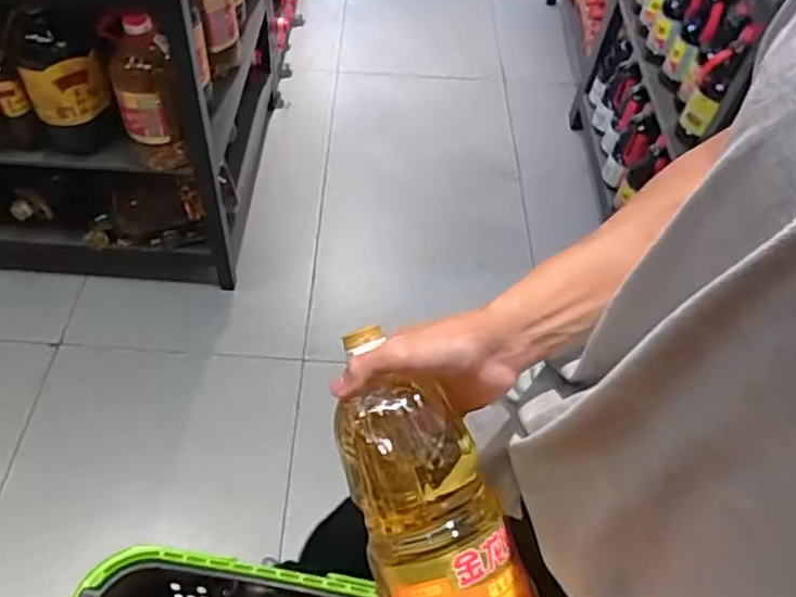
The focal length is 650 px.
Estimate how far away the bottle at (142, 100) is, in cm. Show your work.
Edges: (129, 12), (159, 169)
Physical size: about 31.3 cm
Size in the image = sqrt((159 - 129)^2 + (169 - 12)^2) = 160 px
Depth = focal length * physical size / size in the image = 650 * 31.3 / 160 = 127.2 cm
